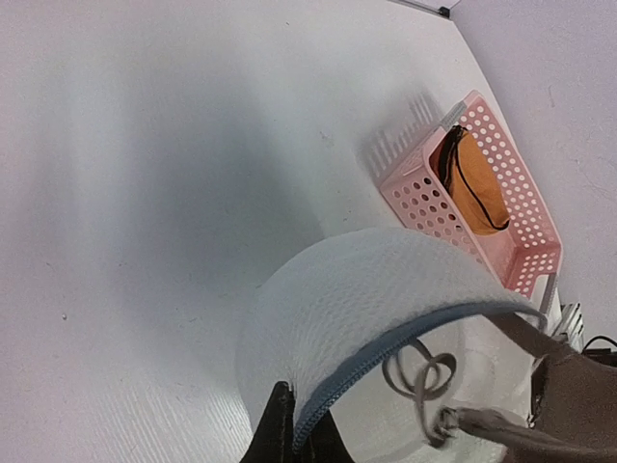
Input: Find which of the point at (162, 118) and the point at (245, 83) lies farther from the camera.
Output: That would be the point at (245, 83).
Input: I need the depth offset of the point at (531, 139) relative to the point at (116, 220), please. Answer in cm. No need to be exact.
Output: The gap is 33 cm.
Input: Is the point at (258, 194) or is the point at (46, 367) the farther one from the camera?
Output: That would be the point at (258, 194).
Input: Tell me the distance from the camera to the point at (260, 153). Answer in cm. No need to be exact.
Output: About 30 cm from the camera.
